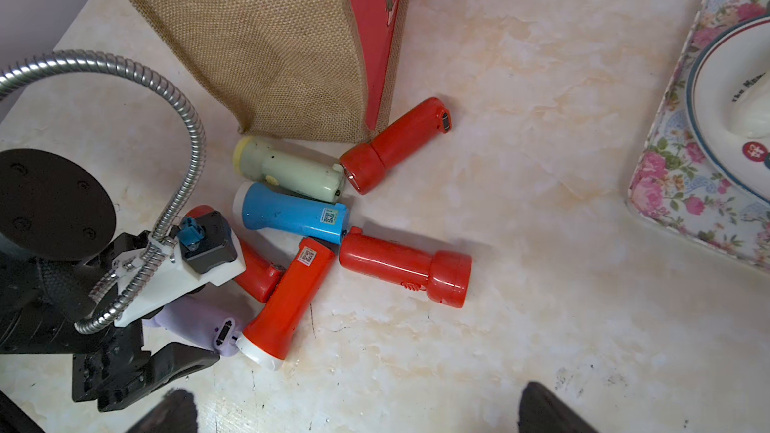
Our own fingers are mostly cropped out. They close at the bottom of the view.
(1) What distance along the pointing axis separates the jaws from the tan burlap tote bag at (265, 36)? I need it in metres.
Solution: 0.243 m
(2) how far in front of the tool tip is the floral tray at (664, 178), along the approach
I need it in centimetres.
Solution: 23.3 cm
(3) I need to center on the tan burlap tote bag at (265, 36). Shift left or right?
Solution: left
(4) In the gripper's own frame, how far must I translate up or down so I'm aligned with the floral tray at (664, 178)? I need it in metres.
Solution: 0.021 m down
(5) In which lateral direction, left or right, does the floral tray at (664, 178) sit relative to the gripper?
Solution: right
